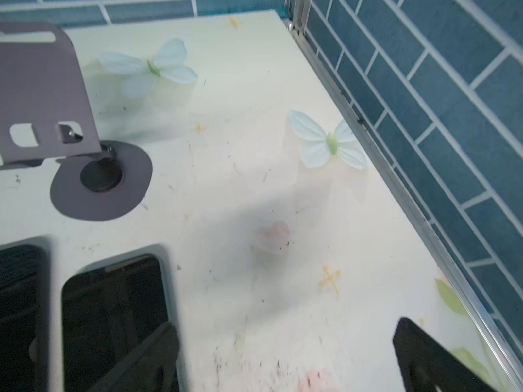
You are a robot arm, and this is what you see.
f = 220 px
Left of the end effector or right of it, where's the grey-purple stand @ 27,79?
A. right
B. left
B
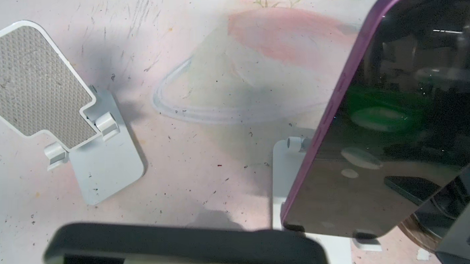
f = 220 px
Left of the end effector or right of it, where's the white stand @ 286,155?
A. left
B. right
B
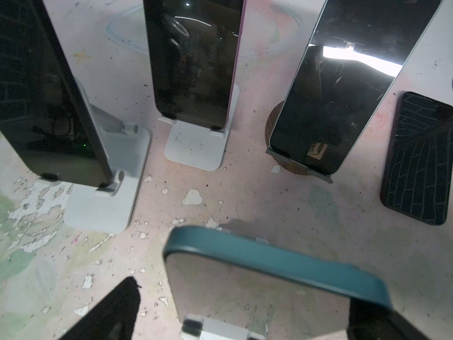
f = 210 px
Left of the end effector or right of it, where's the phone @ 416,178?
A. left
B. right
B
